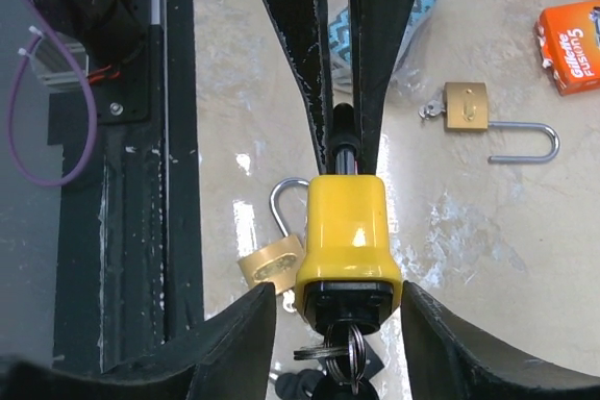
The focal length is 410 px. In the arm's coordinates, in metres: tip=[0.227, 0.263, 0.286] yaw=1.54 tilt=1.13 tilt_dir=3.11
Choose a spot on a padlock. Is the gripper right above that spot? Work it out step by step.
Padlock: pixel (274, 264)
Going straight down, the gripper lands at: (337, 290)
Offset right in the image ≈ -0.066 m
Offset up in the image ≈ 0.062 m
Image right, in the arm's axes = (cos(yaw), sin(yaw)) = (cos(1.54), sin(1.54)) = (0.031, 1.000)
Image up, in the arm's axes = (-sin(yaw), cos(yaw)) = (-1.000, 0.031)
Move = offset right × image right + offset up × image up = -0.066 × (0.031, 1.000) + 0.062 × (-1.000, 0.031) = (-0.064, -0.064) m
New position = tip + move = (0.227, 0.263) + (-0.064, -0.064) = (0.163, 0.199) m
Length of the move = √((-0.064)² + (-0.064)²) = 0.091 m
Lined up (within 0.02 m)? 0.091 ≥ 0.02, so no
